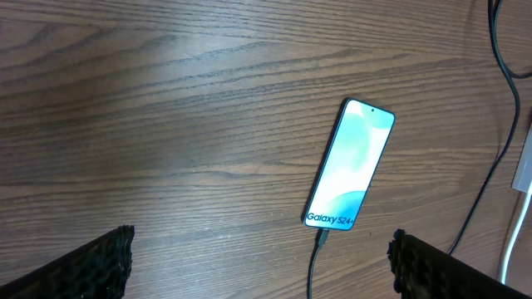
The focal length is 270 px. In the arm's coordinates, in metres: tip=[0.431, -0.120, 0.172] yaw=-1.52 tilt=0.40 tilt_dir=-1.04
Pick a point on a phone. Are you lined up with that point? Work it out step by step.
Phone: at (364, 121)
Going straight down, the gripper lands at: (199, 136)
Gap right in the picture: about 0.184 m
Gap up in the picture: about 0.008 m
Picture right, in the arm's axes = (cos(yaw), sin(yaw)) = (cos(-1.52), sin(-1.52)) = (0.051, -0.999)
Picture up, in the arm's axes = (-sin(yaw), cos(yaw)) = (0.999, 0.051)
Move = gap right * picture right + gap up * picture up = 0.184 * (0.051, -0.999) + 0.008 * (0.999, 0.051) = (0.017, -0.183) m
New position = tip + move = (0.431, -0.120) + (0.017, -0.183) = (0.448, -0.303) m
Distance to move = sqrt(0.017^2 + (-0.183)^2) = 0.184 m
Lined up (within 0.02 m)? 0.184 >= 0.02, so no
